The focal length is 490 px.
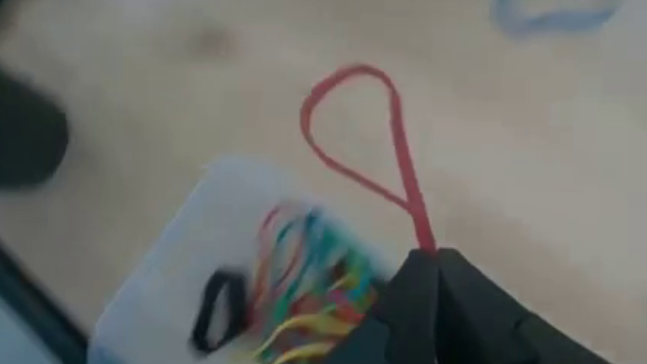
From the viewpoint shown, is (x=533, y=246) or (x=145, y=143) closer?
(x=533, y=246)

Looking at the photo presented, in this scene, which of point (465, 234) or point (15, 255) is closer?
point (465, 234)

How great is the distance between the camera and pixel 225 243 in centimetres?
34.3

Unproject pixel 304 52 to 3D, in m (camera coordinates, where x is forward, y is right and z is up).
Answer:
(0.348, -0.012, 0.090)

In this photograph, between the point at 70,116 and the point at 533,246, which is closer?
the point at 533,246

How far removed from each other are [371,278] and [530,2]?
200mm

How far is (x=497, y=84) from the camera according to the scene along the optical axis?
0.981 ft

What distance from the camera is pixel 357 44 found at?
33.5 centimetres

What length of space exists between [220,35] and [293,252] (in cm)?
16.9

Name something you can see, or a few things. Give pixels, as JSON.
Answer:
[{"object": "red rubber band", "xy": [360, 138]}]

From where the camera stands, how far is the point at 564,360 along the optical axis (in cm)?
5.8

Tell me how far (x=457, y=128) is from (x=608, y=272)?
0.400 feet

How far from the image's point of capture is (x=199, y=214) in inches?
13.90

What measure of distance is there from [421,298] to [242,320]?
0.857 ft

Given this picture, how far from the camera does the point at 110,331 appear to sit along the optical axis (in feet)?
1.183

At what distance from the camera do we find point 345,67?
1.100 ft

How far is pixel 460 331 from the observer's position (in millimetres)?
76

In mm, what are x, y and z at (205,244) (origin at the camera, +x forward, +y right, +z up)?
(348, -79, -43)
